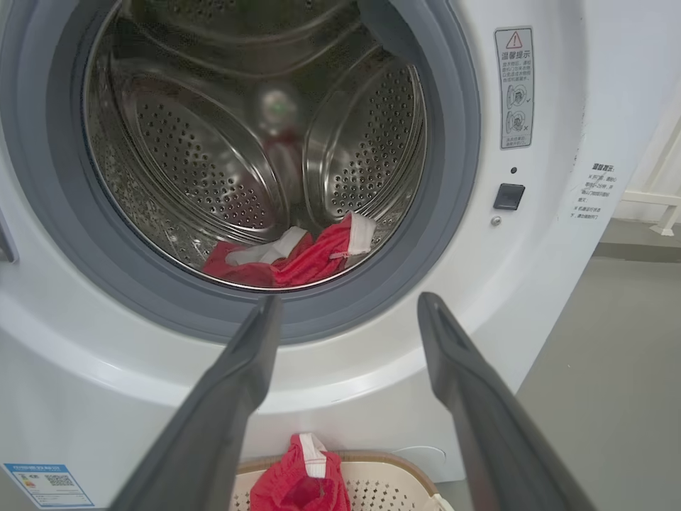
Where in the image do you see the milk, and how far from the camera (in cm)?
This photo doesn't show any milk.
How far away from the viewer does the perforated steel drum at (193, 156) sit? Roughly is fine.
~60 cm
